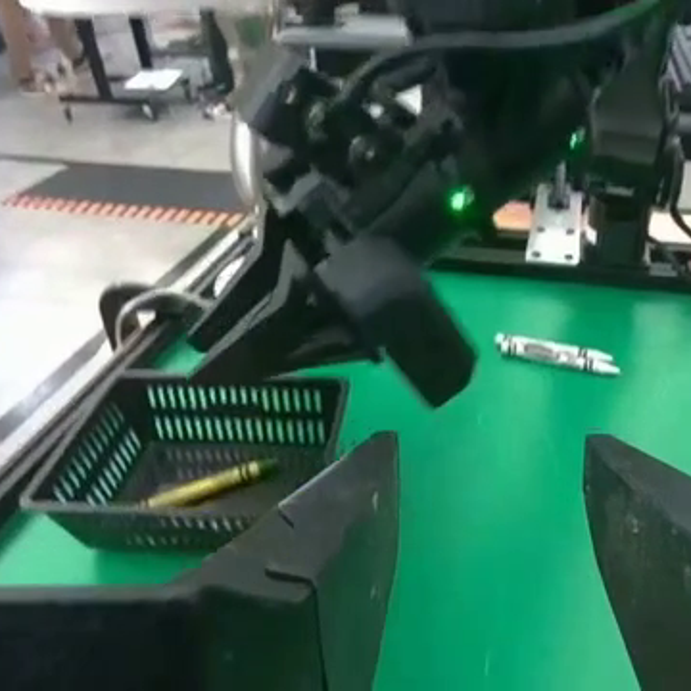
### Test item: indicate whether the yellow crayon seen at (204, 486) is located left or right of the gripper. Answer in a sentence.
Relative to the gripper, the yellow crayon seen at (204, 486) is on the left.

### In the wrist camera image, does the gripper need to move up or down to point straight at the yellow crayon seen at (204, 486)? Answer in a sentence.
Seen from the hand camera, aiming at the yellow crayon seen at (204, 486) calls for a shift down.

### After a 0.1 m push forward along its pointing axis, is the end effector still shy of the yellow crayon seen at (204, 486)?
yes

